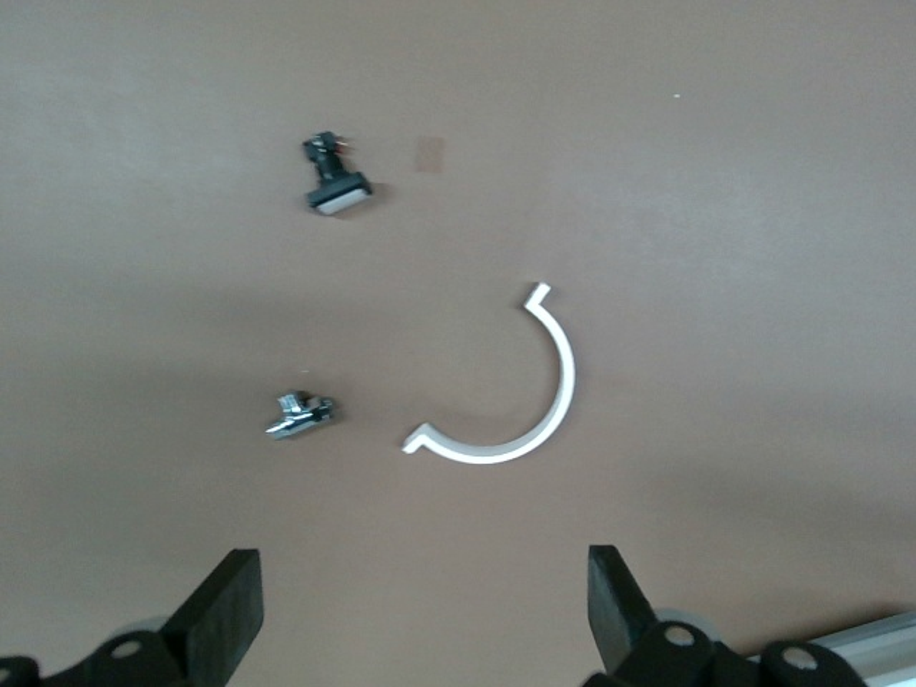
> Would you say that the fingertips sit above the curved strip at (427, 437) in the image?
No.
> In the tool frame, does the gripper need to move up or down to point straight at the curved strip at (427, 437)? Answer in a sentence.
It's down.
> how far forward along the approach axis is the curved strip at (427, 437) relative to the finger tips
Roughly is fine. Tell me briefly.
About 34cm.
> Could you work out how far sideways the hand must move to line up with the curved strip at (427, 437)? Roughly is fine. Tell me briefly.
2cm left, approximately.
